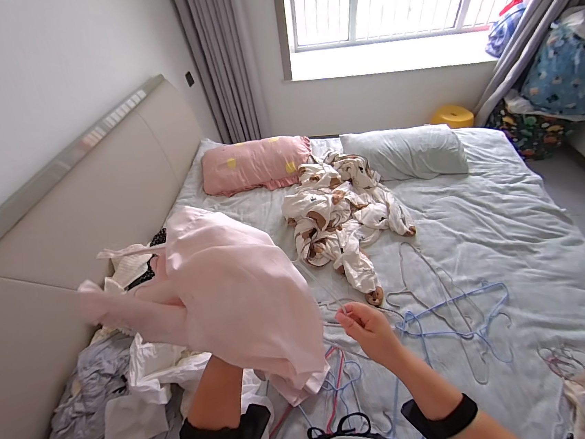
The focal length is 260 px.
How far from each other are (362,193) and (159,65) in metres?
1.839

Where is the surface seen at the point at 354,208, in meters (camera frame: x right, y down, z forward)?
(0.318, -0.056, 1.320)

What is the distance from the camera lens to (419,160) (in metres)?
1.476

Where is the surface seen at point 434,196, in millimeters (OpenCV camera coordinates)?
(743, -122, 1344)

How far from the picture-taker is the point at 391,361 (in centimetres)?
40.7

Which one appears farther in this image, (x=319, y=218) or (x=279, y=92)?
(x=279, y=92)

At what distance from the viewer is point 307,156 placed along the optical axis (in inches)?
62.10

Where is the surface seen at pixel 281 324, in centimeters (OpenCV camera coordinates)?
(-1.2, 12.5, 30.5)

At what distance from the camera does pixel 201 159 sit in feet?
5.554

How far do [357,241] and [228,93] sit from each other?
193.2 cm

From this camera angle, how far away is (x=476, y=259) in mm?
1081

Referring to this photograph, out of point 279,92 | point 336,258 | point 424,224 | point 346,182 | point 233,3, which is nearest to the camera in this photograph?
point 336,258

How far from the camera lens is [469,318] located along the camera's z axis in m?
0.919

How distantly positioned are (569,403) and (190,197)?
1730 millimetres

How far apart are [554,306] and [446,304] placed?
36.1cm

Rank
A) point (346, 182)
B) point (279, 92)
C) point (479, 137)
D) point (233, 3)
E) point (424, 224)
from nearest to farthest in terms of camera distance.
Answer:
point (424, 224) < point (346, 182) < point (479, 137) < point (233, 3) < point (279, 92)

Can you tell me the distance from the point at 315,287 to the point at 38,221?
1.109 meters

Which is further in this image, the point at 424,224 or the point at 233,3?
the point at 233,3

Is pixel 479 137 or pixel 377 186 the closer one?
pixel 377 186

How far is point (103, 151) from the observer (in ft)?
3.880

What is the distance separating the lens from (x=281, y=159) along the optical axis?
1554 millimetres

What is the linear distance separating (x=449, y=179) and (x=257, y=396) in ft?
4.729

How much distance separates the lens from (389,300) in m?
1.004
